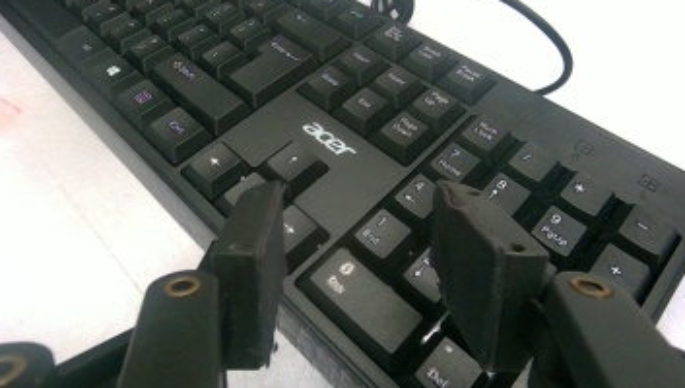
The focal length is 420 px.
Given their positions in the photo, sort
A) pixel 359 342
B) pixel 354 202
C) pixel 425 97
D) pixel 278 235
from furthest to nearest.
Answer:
pixel 425 97 → pixel 354 202 → pixel 359 342 → pixel 278 235

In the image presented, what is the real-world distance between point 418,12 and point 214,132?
0.470 ft

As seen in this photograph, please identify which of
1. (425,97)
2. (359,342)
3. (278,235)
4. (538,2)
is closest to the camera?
(278,235)

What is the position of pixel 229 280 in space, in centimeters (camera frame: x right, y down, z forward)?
(-1.9, 1.5, 7.2)

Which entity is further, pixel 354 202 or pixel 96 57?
pixel 96 57

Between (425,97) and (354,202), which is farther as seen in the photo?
(425,97)

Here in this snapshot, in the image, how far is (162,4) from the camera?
0.658 feet

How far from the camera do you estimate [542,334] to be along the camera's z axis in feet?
0.223

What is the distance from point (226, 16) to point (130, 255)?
4.58 inches

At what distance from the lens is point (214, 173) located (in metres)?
0.142

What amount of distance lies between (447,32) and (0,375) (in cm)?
23.0

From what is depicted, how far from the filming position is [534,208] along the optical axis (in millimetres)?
141

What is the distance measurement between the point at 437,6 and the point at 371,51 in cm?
8.7

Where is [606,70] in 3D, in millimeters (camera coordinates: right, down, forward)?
(130, -61, 213)

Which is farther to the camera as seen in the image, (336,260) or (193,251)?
(193,251)

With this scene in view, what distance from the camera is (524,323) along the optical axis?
0.072m

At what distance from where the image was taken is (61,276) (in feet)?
0.456

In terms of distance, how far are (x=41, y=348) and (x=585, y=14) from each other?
285 mm

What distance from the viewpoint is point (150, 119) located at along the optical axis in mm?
159

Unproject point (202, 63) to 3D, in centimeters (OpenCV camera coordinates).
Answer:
(-6.0, -5.6, 17.7)

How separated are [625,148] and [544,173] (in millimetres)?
38

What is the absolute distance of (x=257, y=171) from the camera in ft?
0.483

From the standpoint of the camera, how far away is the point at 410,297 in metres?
0.123
